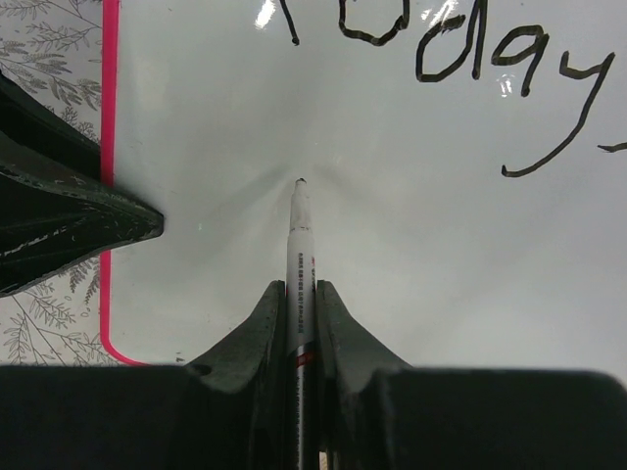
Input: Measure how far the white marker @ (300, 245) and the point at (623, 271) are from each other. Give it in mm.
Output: Looks like 179 millimeters.
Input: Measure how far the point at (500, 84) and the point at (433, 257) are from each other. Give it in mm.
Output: Looks like 88 millimeters.
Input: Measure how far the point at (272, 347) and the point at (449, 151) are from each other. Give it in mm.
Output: Looks like 129 millimeters.
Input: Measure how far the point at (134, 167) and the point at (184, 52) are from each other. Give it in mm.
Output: Looks like 60 millimeters.
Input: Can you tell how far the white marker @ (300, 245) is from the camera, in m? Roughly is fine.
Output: Estimated at 0.15 meters.
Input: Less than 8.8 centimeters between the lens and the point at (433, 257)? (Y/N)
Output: N
